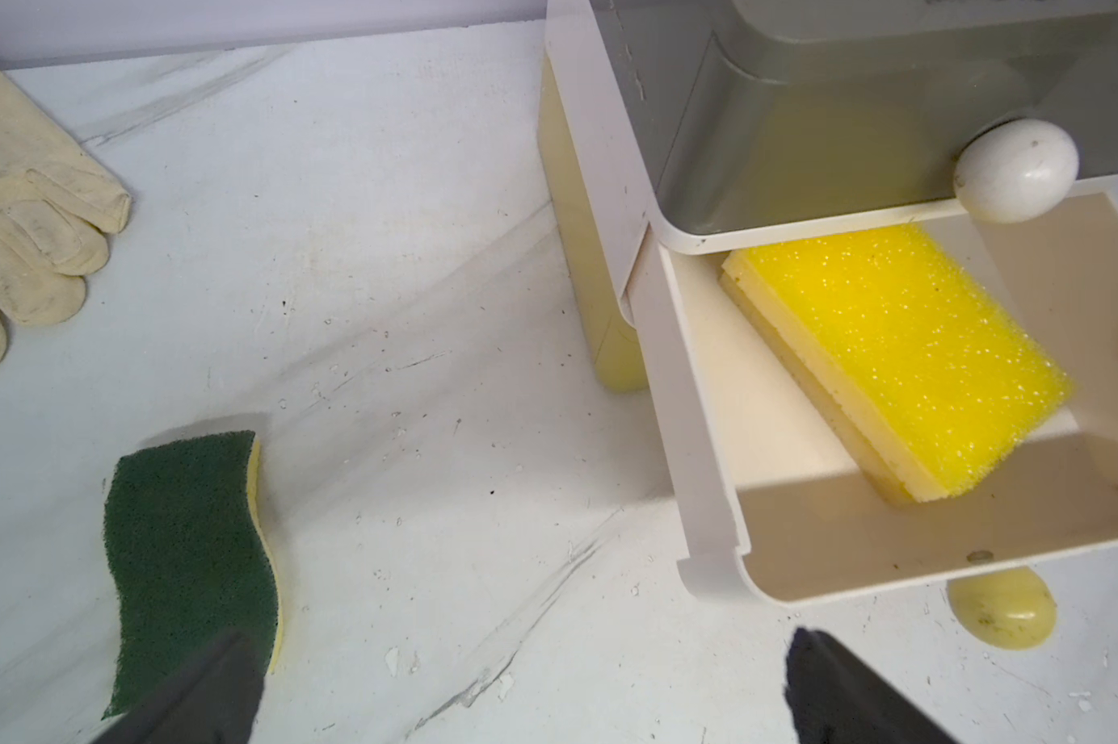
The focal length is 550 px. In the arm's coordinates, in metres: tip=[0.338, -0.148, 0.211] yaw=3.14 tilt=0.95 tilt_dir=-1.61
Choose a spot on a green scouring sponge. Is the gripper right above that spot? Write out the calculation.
Green scouring sponge: at (189, 557)
Where the gripper would land: (512, 658)
Offset right in the picture: about -0.153 m
Offset up in the picture: about 0.041 m
Picture right, in the arm's axes = (cos(yaw), sin(yaw)) = (cos(3.14), sin(3.14)) = (-1.000, 0.002)
Picture up, in the arm's axes = (-sin(yaw), cos(yaw)) = (-0.002, -1.000)
Move = offset right * picture right + offset up * picture up = -0.153 * (-1.000, 0.002) + 0.041 * (-0.002, -1.000) = (0.153, -0.041) m
New position = tip + move = (0.338, -0.148) + (0.153, -0.041) = (0.491, -0.189) m
Distance to move = sqrt(0.153^2 + (-0.041)^2) = 0.158 m
Lined up (within 0.02 m)? 0.158 >= 0.02, so no
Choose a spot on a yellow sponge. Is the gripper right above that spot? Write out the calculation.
Yellow sponge: at (916, 365)
Where the gripper would land: (512, 658)
Offset right in the picture: about 0.148 m
Offset up in the picture: about 0.090 m
Picture right, in the arm's axes = (cos(yaw), sin(yaw)) = (cos(3.14), sin(3.14)) = (-1.000, 0.002)
Picture up, in the arm's axes = (-sin(yaw), cos(yaw)) = (-0.002, -1.000)
Move = offset right * picture right + offset up * picture up = 0.148 * (-1.000, 0.002) + 0.090 * (-0.002, -1.000) = (-0.148, -0.090) m
New position = tip + move = (0.338, -0.148) + (-0.148, -0.090) = (0.190, -0.238) m
Distance to move = sqrt((-0.148)^2 + (-0.090)^2) = 0.173 m
Lined up (within 0.02 m)? 0.173 >= 0.02, so no
